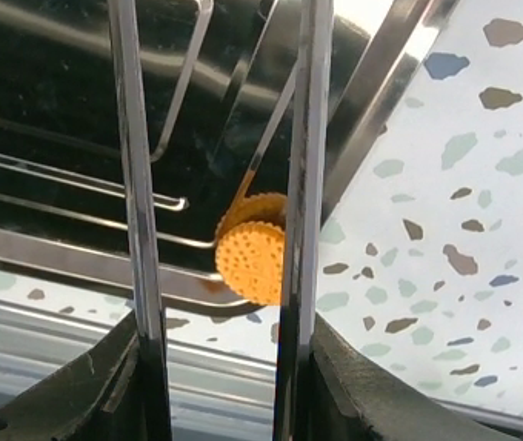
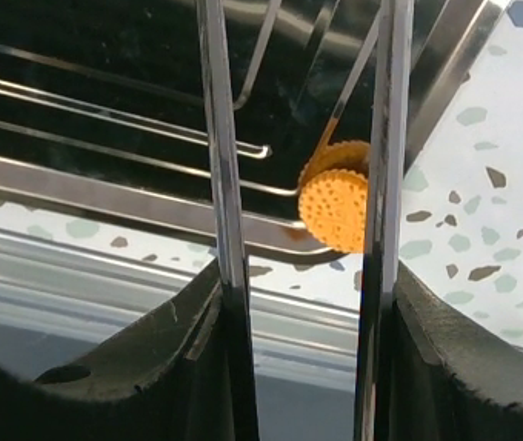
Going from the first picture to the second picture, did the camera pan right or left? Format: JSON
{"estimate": "left"}
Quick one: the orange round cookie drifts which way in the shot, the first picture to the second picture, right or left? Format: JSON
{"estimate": "right"}
